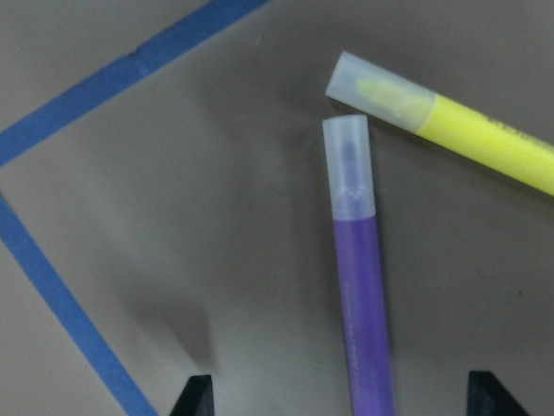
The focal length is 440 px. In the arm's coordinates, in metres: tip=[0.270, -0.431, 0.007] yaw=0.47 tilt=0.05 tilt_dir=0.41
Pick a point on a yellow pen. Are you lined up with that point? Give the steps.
Yellow pen: at (491, 141)
Spot straight below the gripper: (334, 371)
Gap right in the image ≈ 0.053 m
Gap up in the image ≈ 0.087 m
Image right, in the arm's axes = (cos(yaw), sin(yaw)) = (cos(0.47), sin(0.47)) = (0.892, 0.453)
Image up, in the arm's axes = (-sin(yaw), cos(yaw)) = (-0.453, 0.892)
Move = gap right * image right + gap up * image up = 0.053 * (0.892, 0.453) + 0.087 * (-0.453, 0.892) = (0.008, 0.102) m
Target = tip + move = (0.270, -0.431) + (0.008, 0.102) = (0.278, -0.329) m
Length of the move = sqrt(0.008^2 + 0.102^2) = 0.102 m
Lined up (within 0.02 m)? 0.102 >= 0.02, so no
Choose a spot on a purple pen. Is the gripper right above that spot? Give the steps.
Purple pen: at (363, 311)
Spot straight below the gripper: (334, 371)
Gap right in the image ≈ 0.010 m
Gap up in the image ≈ 0.026 m
Image right, in the arm's axes = (cos(yaw), sin(yaw)) = (cos(0.47), sin(0.47)) = (0.892, 0.453)
Image up, in the arm's axes = (-sin(yaw), cos(yaw)) = (-0.453, 0.892)
Move = gap right * image right + gap up * image up = 0.010 * (0.892, 0.453) + 0.026 * (-0.453, 0.892) = (-0.003, 0.028) m
Target = tip + move = (0.270, -0.431) + (-0.003, 0.028) = (0.267, -0.403) m
Length of the move = sqrt((-0.003)^2 + 0.028^2) = 0.028 m
Lined up (within 0.02 m)? 0.028 >= 0.02, so no
